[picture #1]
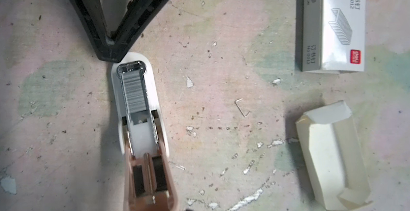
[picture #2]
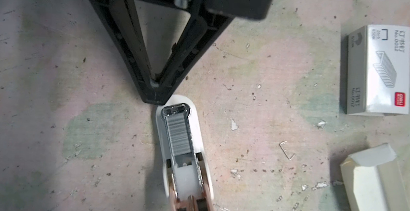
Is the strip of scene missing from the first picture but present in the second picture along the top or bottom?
Top
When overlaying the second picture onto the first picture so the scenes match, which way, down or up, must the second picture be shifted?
Up
